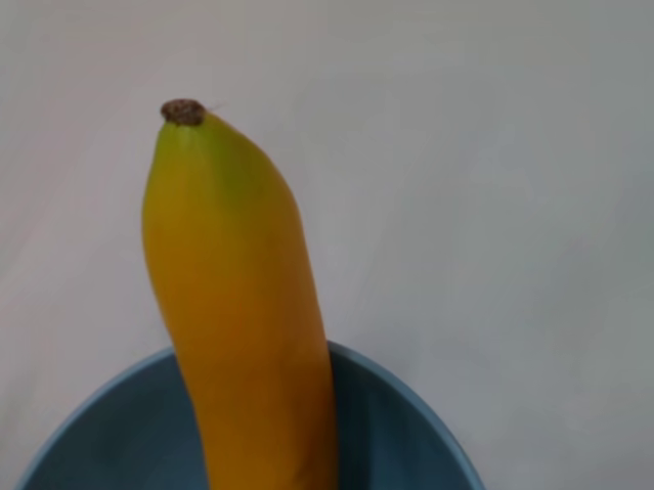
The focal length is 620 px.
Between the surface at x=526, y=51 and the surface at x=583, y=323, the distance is 5.8 inches.
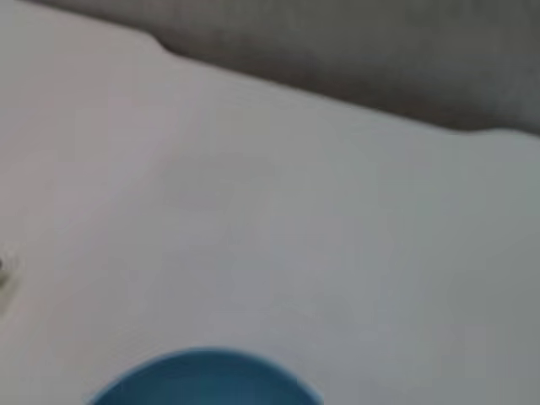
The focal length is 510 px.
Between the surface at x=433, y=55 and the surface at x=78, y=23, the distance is 16.4 inches.
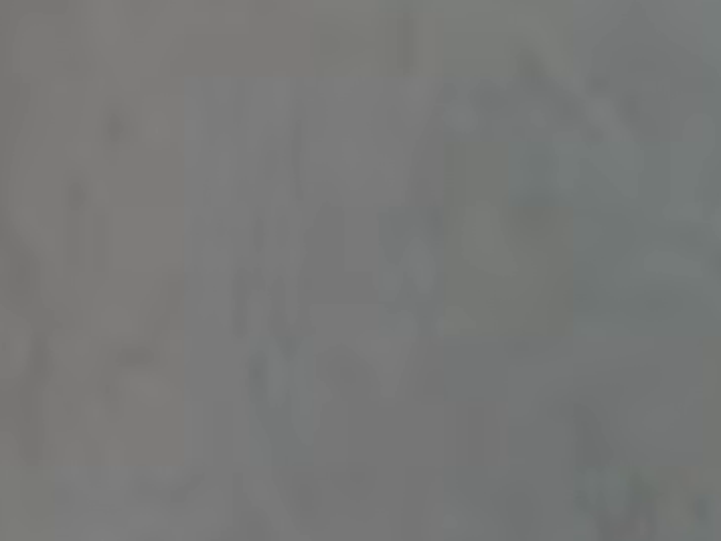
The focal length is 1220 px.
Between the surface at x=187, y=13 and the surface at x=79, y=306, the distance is 6.4 inches.
